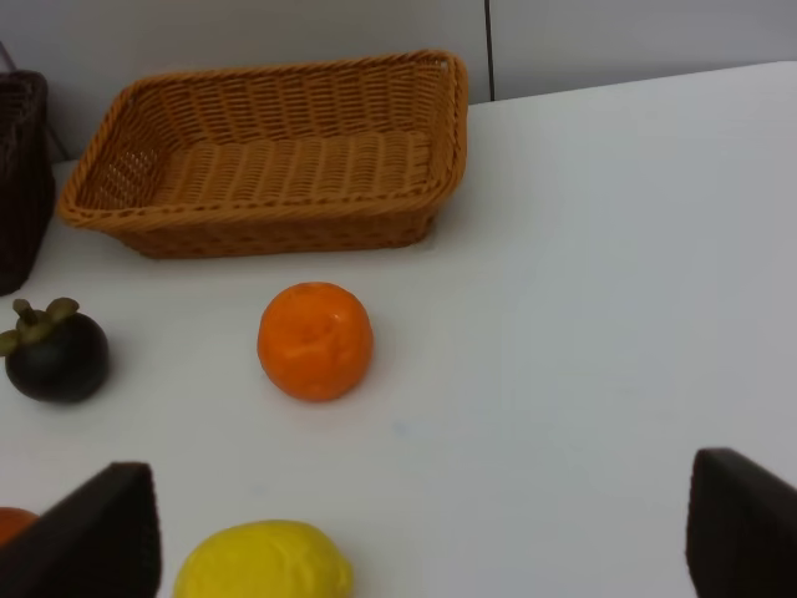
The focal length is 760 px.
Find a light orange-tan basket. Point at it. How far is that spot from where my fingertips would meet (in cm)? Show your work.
Where the fingertips would meet: pixel (416, 489), depth ≈ 12.0 cm
Light orange-tan basket: pixel (269, 163), depth ≈ 65.2 cm
Forward = object depth − fingertip depth = 65.2 − 12.0 = 53.2 cm
Right of the fingertips ≈ -11.6 cm
Down from the fingertips ≈ -14.7 cm
Distance = √(forward² + right² + down²) = √(53.2² + (-11.6)² + (-14.7)²) = 56.4 cm
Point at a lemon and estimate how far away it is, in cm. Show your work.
Position in the image: (264, 561)
Edge pixels: (187, 558), (346, 558)
Size in the image = 346 − 187 = 159 px
True size ≈ 7.5 cm
Depth = focal length × true size / size in the image = 760 × 7.5 / 159 = 35.8 cm
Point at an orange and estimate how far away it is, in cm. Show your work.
Position in the image: (315, 341)
Edge pixels: (315, 282), (315, 401)
Size in the image = 401 − 282 = 119 px
True size ≈ 7.4 cm
Depth = focal length × true size / size in the image = 760 × 7.4 / 119 = 47.3 cm
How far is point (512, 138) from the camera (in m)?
0.63
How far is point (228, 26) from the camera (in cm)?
64.7
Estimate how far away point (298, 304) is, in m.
0.46
